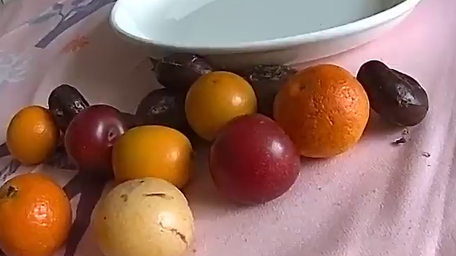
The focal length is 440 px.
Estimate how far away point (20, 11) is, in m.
0.511
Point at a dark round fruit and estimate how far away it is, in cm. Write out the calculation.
Position in the image: (89, 135)
Edges: (81, 171), (105, 104)
Size in pixels = sqrt((105 - 81)^2 + (171 - 104)^2) = 71 px
Physical size: about 3.8 cm
Distance = focal length * physical size / size in pixels = 440 * 3.8 / 71 = 23.5 cm
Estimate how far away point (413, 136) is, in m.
0.217
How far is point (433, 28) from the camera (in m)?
0.298
